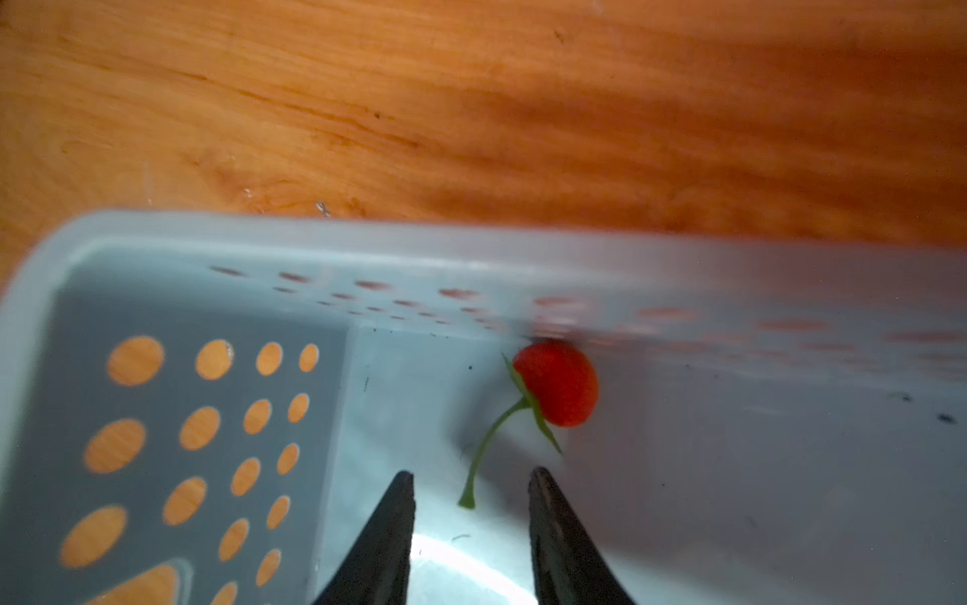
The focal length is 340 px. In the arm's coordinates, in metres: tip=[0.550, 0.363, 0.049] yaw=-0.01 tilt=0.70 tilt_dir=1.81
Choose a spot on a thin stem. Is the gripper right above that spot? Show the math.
Thin stem: at (491, 440)
Spot straight below the gripper: (489, 471)
Gap right in the image ≈ 0.000 m
Gap up in the image ≈ 0.009 m
Image right, in the arm's axes = (cos(yaw), sin(yaw)) = (cos(-0.01), sin(-0.01)) = (1.000, -0.010)
Image up, in the arm's axes = (-sin(yaw), cos(yaw)) = (0.010, 1.000)
Move = gap right × image right + gap up × image up = 0.000 × (1.000, -0.010) + 0.009 × (0.010, 1.000) = (0.000, 0.009) m
Goal = tip + move = (0.550, 0.363) + (0.000, 0.009) = (0.550, 0.372) m
Distance to move = √(0.000² + 0.009²) = 0.009 m
Lined up (within 0.02 m)? 0.009 < 0.02, so yes
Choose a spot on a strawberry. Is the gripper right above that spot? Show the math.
Strawberry: at (559, 384)
Spot straight below the gripper: (489, 471)
Gap right in the image ≈ 0.024 m
Gap up in the image ≈ 0.027 m
Image right, in the arm's axes = (cos(yaw), sin(yaw)) = (cos(-0.01), sin(-0.01)) = (1.000, -0.010)
Image up, in the arm's axes = (-sin(yaw), cos(yaw)) = (0.010, 1.000)
Move = gap right × image right + gap up × image up = 0.024 × (1.000, -0.010) + 0.027 × (0.010, 1.000) = (0.024, 0.027) m
Goal = tip + move = (0.550, 0.363) + (0.024, 0.027) = (0.574, 0.390) m
Distance to move = √(0.024² + 0.027²) = 0.036 m
Lined up (within 0.02 m)? 0.036 ≥ 0.02, so no
